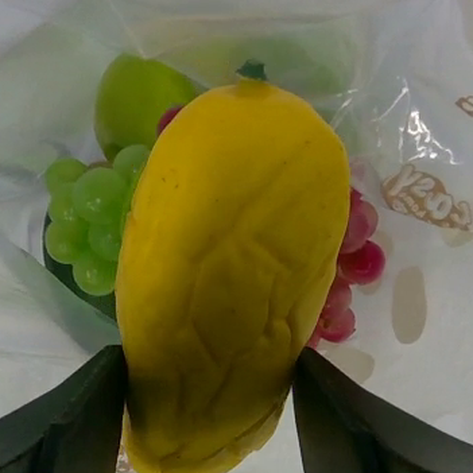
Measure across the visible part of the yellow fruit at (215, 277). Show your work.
Physical span ≈ 5.0 cm
Endpoints: (122, 242), (317, 317)
Span in pixels = √((317 - 122)² + (317 - 242)²) = 209 px
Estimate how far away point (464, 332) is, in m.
0.268
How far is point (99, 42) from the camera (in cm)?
30.4
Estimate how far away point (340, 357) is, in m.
0.285
